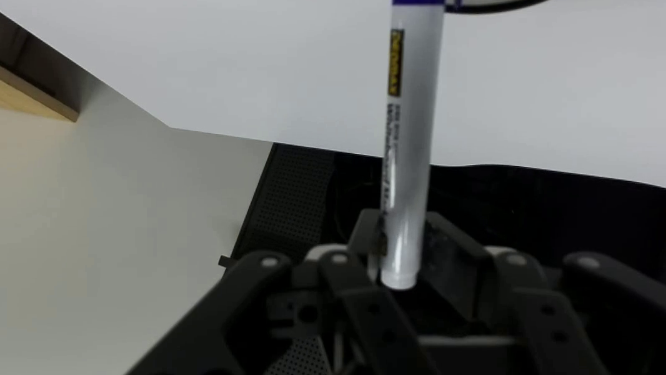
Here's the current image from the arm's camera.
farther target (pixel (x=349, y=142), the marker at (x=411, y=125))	Pixel (x=349, y=142)
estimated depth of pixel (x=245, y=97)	53 cm
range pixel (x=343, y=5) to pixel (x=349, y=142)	25 cm
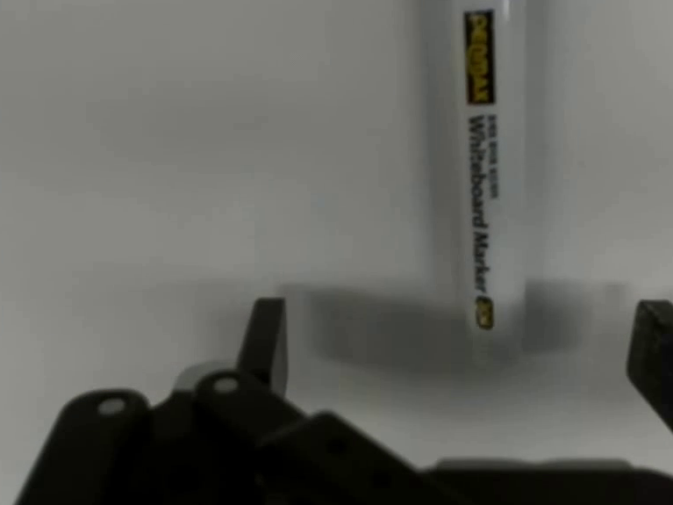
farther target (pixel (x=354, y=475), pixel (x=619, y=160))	Pixel (x=619, y=160)
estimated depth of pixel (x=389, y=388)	18 cm
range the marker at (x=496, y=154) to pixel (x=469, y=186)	1 cm
